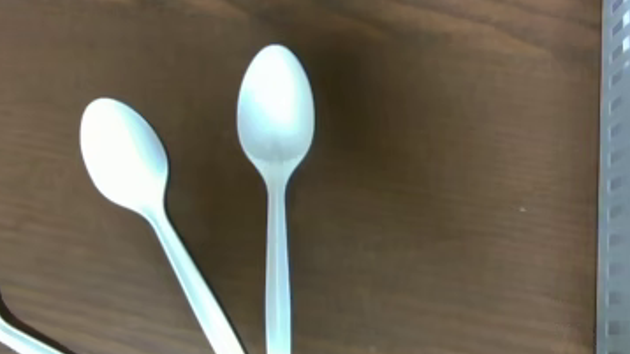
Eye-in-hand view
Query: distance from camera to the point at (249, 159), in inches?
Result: I'd say 11.0 inches.
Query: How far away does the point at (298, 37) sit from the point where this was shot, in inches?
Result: Looks like 11.9 inches.
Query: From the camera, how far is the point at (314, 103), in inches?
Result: Estimated at 11.5 inches.
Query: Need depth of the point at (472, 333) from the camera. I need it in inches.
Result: Around 10.6 inches.
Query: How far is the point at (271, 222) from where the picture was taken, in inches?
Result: Approximately 10.7 inches.
